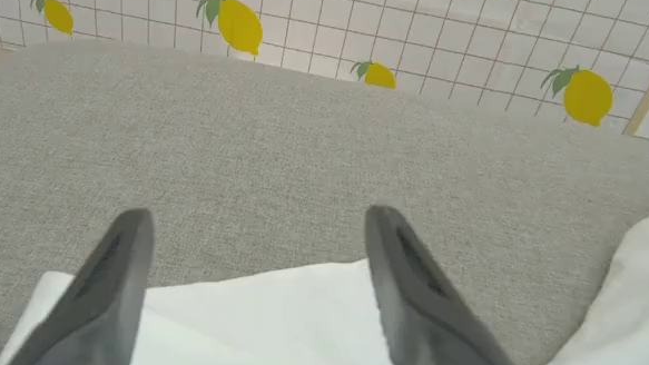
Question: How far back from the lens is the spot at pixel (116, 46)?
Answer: 0.438 m

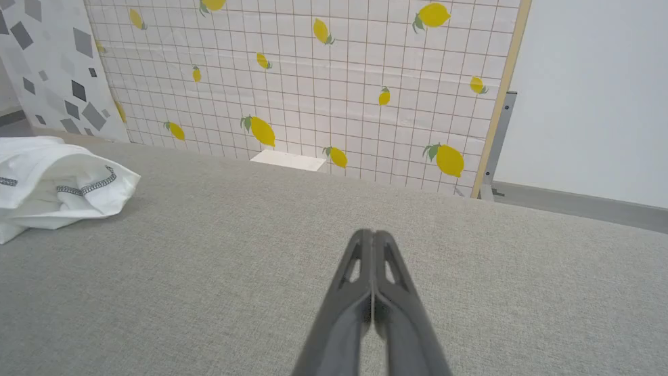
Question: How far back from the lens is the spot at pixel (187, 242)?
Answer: 0.355 m

